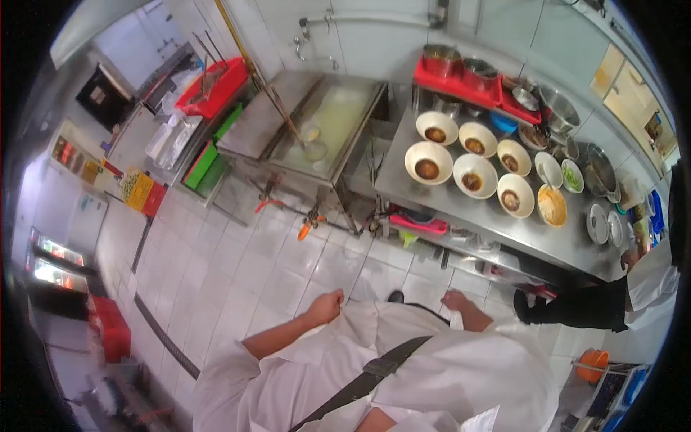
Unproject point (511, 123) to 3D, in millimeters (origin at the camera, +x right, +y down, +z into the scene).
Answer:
(631, -355, 624)

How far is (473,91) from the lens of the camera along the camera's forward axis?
0.621 metres

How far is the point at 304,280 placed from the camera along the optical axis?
4.843ft

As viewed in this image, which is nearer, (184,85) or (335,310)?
(335,310)

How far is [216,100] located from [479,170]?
1298 mm

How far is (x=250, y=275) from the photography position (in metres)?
1.489

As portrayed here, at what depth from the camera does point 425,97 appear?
0.749 m

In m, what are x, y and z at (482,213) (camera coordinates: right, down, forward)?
(0.452, -0.008, 0.649)

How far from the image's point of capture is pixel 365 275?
55.78 inches

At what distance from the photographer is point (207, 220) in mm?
1666

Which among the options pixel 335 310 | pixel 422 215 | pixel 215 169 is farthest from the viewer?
pixel 215 169

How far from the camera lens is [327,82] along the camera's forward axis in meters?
0.967

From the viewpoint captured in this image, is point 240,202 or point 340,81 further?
point 240,202

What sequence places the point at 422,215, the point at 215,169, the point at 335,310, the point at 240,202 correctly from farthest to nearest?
the point at 240,202, the point at 215,169, the point at 422,215, the point at 335,310

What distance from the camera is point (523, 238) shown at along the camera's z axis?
0.570m

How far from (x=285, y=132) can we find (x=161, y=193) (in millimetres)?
2370

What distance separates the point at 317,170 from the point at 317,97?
429 millimetres

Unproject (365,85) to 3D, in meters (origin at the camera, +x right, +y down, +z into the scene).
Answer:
(0.084, -0.618, 0.928)

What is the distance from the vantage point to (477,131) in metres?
0.649

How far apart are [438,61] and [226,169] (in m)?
1.298

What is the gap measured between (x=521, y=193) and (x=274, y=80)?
52.91 inches

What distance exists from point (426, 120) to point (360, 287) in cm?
108.2
